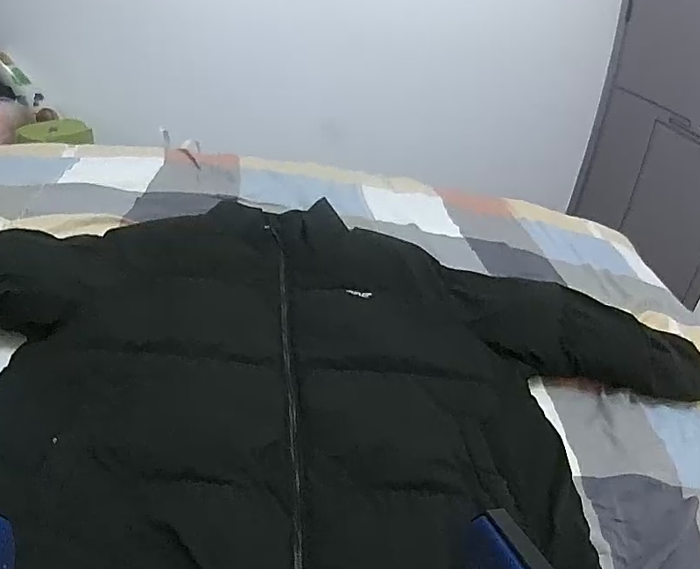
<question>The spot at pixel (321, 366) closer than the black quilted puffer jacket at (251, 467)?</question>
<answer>nope</answer>
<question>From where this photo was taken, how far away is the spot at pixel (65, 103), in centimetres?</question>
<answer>approx. 181.3 centimetres</answer>
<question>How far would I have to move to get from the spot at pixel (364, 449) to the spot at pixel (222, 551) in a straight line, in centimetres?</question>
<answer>approx. 16.7 centimetres</answer>
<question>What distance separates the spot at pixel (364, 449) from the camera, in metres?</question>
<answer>approx. 0.476 metres</answer>
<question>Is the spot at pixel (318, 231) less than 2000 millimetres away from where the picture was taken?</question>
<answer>yep</answer>
